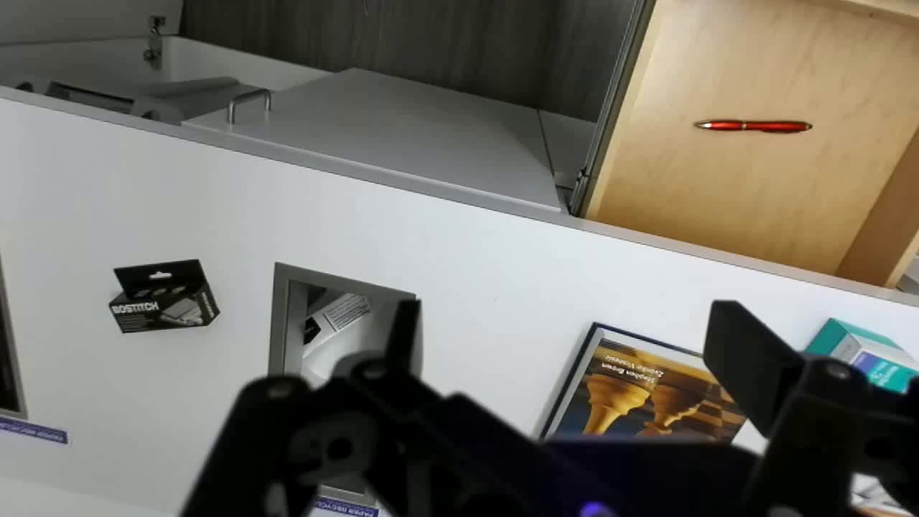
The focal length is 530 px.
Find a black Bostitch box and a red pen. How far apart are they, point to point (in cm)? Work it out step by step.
Black Bostitch box: pixel (164, 300), depth ≈ 60.5 cm
Red pen: pixel (770, 126), depth ≈ 63.0 cm
Gap in the image plane ≈ 74.0 cm
Depth gap = 63.0 − 60.5 = 2.5 cm
Straight-line distance = √(gap in the image plane² + depth gap²) = √(74.0² + 2.5²) = 74.0 cm
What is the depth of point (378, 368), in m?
0.115
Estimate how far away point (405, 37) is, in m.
1.310
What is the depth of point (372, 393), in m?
0.107
